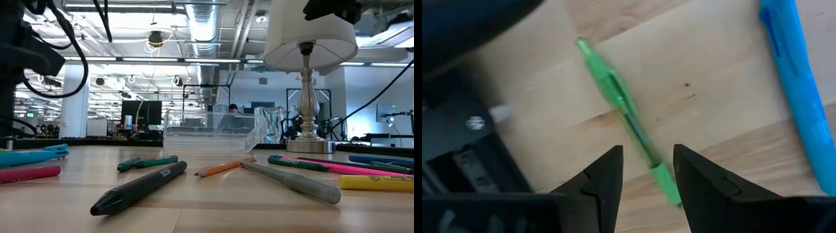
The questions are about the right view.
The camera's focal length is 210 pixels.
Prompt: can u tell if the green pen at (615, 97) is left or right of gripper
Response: left

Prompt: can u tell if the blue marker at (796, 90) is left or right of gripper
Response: right

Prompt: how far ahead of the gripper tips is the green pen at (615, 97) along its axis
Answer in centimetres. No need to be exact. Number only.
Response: 4

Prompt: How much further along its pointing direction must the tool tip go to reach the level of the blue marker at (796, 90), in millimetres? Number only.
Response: 20

